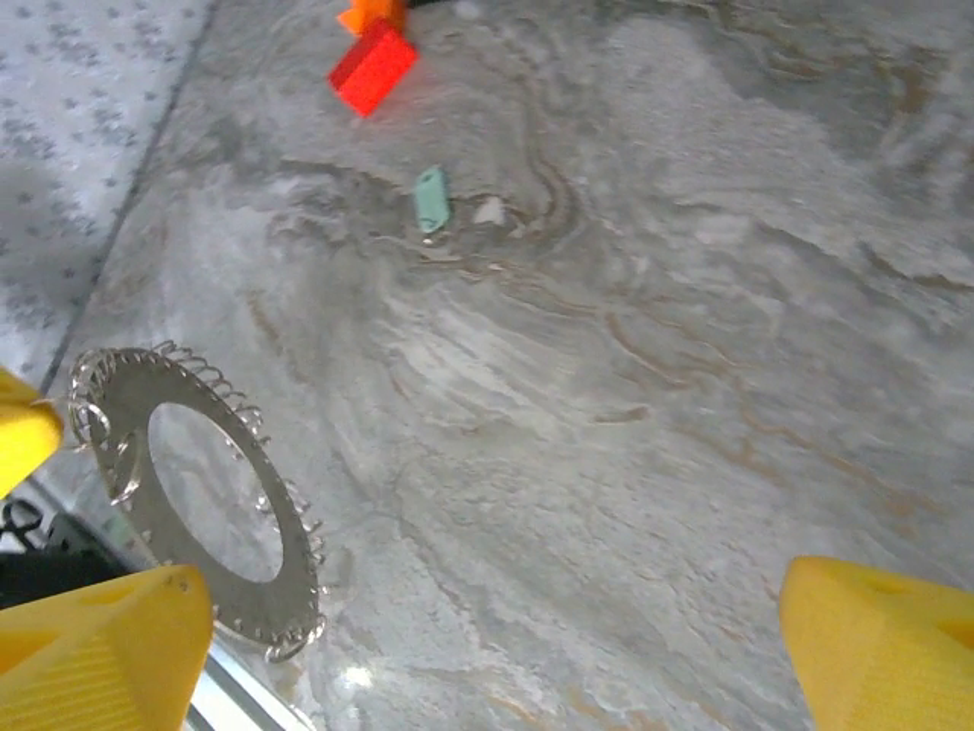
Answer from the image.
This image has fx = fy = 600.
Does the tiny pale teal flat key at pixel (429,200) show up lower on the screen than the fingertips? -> No
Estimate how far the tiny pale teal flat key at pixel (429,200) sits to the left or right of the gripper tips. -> Left: 1.4 in
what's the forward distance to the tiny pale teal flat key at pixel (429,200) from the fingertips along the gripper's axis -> About 12.0 in
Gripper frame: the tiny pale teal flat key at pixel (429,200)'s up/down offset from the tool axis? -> Up: 0.3 in
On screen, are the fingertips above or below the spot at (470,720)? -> Above
